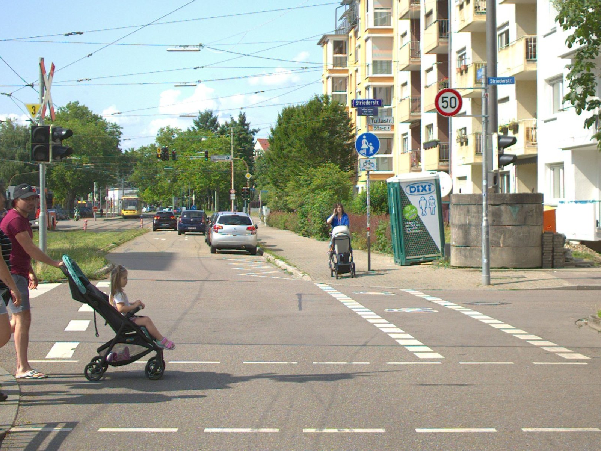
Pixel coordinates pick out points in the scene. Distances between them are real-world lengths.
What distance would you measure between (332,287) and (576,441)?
1745 cm

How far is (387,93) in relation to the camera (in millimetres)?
75449

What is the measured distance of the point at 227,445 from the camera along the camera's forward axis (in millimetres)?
8029

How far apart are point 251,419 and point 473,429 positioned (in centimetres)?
155

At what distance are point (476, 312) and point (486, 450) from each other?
1118 centimetres

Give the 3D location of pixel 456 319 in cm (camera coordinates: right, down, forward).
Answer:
(213, 127, 1763)

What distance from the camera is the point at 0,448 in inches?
306

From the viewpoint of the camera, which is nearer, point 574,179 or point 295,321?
point 295,321

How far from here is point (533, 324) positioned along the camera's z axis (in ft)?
55.6

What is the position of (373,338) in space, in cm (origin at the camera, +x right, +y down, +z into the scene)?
(85, 129, 1485)

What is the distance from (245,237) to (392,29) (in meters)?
31.5

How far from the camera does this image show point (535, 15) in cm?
4657

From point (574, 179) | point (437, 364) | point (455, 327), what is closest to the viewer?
point (437, 364)

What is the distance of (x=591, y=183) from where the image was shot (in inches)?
1537

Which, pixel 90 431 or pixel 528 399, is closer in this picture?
pixel 90 431

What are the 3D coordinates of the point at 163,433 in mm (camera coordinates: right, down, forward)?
(-903, 1364, 8489)

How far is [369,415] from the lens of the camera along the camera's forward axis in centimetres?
923

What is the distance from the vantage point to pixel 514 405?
9.71 metres

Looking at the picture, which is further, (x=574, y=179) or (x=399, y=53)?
(x=399, y=53)

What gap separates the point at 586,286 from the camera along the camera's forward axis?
85.1 feet

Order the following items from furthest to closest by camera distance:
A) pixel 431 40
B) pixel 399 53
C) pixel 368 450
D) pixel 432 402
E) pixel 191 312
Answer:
pixel 399 53, pixel 431 40, pixel 191 312, pixel 432 402, pixel 368 450

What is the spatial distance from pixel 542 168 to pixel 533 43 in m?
5.38

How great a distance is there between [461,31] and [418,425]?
5071 cm
